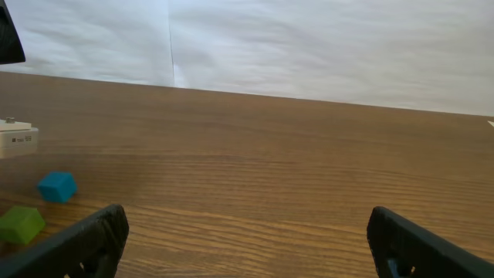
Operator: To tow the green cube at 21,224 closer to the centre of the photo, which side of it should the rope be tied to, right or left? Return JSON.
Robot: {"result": "right"}
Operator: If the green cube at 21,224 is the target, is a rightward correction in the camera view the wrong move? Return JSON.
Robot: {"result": "yes"}
